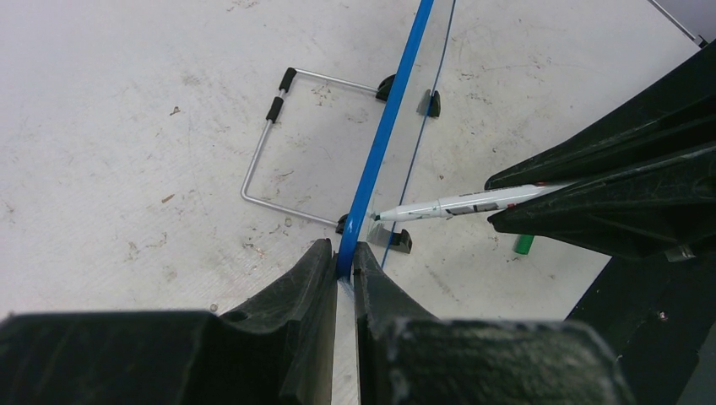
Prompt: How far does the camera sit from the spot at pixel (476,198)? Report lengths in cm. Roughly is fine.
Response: Looking through the camera, the spot at pixel (476,198) is about 18 cm away.

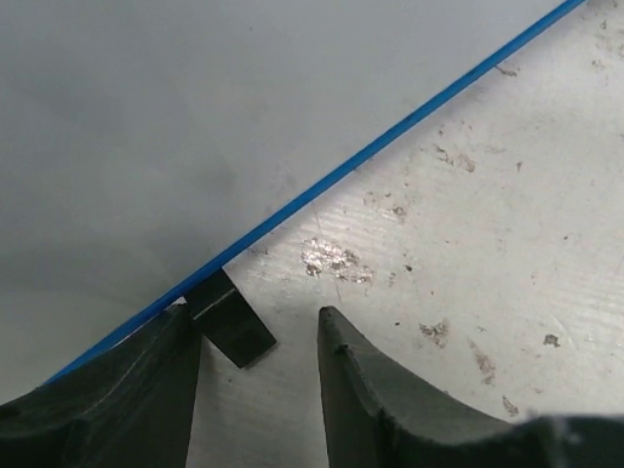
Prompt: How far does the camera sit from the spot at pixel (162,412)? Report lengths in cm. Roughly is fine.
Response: Looking through the camera, the spot at pixel (162,412) is about 10 cm away.

